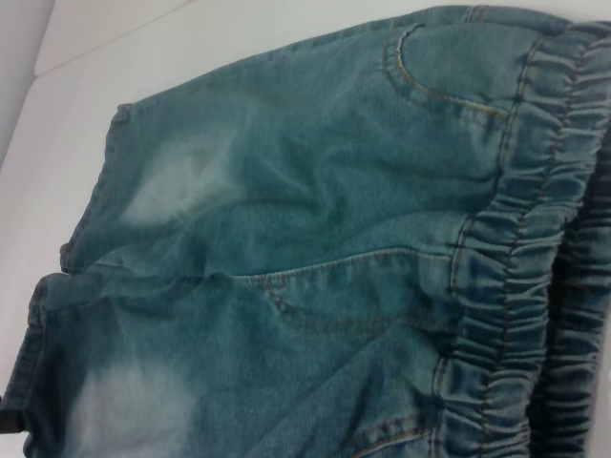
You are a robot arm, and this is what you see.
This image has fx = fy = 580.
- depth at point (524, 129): 26.7 cm
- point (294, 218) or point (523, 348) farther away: point (294, 218)
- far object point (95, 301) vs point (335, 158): point (95, 301)
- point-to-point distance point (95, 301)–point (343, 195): 28.2 cm
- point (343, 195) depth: 33.9 cm
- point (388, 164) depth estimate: 31.7 cm
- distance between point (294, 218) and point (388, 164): 7.5 cm
